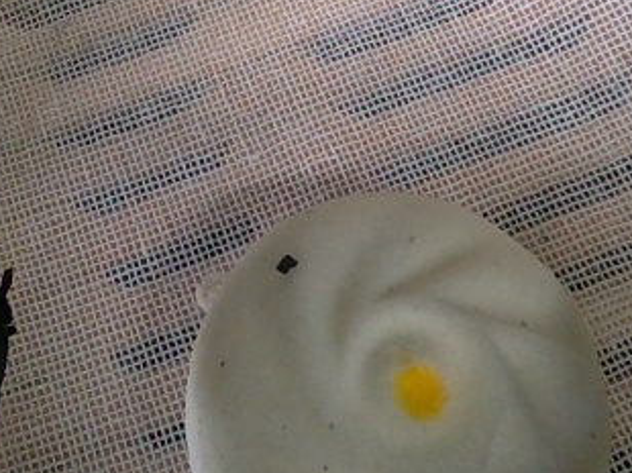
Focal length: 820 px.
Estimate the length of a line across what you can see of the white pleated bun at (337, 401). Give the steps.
Actual size ≈ 5.1 cm
Opposite edges: (186, 401), (606, 401)
Apparent size = 606 - 186 = 420 px
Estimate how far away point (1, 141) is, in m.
0.139
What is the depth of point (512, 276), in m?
0.101
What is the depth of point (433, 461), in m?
0.088
